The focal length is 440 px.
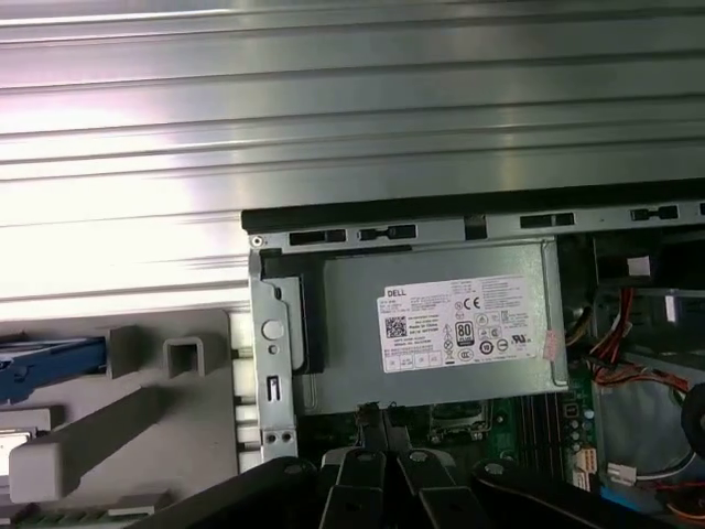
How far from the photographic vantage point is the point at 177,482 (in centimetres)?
35.5

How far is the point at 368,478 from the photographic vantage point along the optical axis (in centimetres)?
10.3

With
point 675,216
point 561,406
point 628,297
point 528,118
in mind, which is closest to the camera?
point 675,216

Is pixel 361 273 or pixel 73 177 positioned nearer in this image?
pixel 361 273

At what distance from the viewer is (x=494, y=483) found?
0.105 metres

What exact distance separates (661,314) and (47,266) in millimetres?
525

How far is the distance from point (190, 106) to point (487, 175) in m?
0.265

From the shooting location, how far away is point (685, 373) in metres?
0.276

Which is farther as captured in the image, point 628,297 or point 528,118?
point 528,118

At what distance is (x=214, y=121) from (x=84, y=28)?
0.462 ft

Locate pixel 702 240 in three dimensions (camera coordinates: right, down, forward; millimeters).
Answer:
(213, -18, 262)

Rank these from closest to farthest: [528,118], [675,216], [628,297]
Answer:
[675,216] < [628,297] < [528,118]

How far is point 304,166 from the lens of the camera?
37.6 centimetres

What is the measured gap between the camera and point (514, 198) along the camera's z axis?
0.208 metres

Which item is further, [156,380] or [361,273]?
[156,380]

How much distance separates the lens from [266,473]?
0.106m

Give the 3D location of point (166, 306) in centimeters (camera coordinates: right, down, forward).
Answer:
(-15.7, 3.1, 36.8)

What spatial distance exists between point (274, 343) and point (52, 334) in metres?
0.269

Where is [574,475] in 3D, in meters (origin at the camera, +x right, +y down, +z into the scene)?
(0.181, 0.168, 0.352)

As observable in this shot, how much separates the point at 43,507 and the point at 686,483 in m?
0.532

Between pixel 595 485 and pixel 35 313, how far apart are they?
1.592ft

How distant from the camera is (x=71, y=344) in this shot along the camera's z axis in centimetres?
29.1

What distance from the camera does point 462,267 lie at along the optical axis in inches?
8.51
